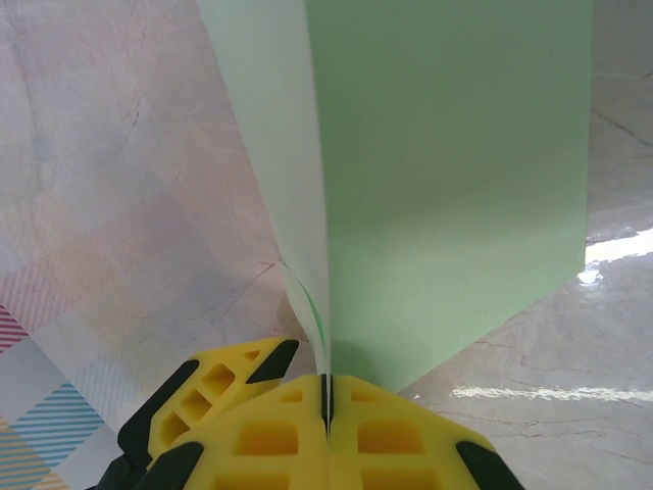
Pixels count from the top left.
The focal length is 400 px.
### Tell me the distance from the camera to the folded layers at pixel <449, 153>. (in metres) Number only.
0.096

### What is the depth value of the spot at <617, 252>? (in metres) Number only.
0.091

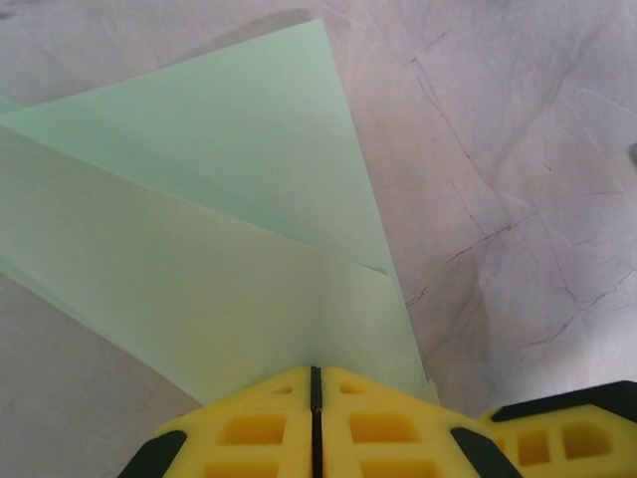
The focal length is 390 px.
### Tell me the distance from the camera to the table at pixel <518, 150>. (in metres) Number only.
0.112

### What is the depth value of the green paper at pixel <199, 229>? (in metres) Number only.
0.076

